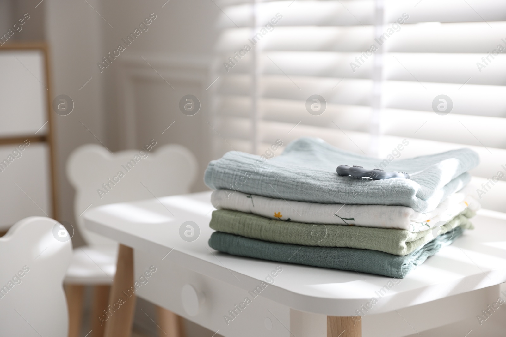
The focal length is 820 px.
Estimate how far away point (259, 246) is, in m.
0.948
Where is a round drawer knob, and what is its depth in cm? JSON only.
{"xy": [191, 299], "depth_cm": 101.5}
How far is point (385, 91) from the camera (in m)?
1.289
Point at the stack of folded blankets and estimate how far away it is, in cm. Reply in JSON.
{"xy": [340, 208], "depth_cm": 91.6}
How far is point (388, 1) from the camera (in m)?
1.259
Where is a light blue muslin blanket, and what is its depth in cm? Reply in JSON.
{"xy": [331, 187], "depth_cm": 91.8}
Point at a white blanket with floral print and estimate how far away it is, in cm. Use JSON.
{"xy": [344, 212], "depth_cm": 91.1}
